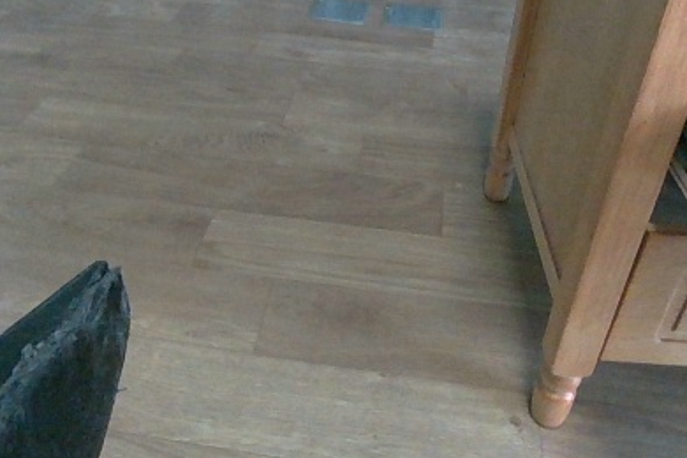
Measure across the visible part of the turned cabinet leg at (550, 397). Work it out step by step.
Real span ~ 3.8 cm
Edges: (532, 392), (572, 405)
Span in the image = sqrt((572 - 532)**2 + (405 - 392)**2) = 42 px
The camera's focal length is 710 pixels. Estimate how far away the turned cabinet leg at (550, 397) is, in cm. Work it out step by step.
Distance = focal length * real span / span in the image = 710 * 3.8 / 42 = 64.2 cm
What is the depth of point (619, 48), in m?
0.51
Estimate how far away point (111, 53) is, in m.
1.35
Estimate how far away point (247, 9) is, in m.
1.56
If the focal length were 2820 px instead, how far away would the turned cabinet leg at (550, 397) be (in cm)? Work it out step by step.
Distance = focal length * real span / span in the image = 2820 * 3.8 / 42 = 255.1 cm
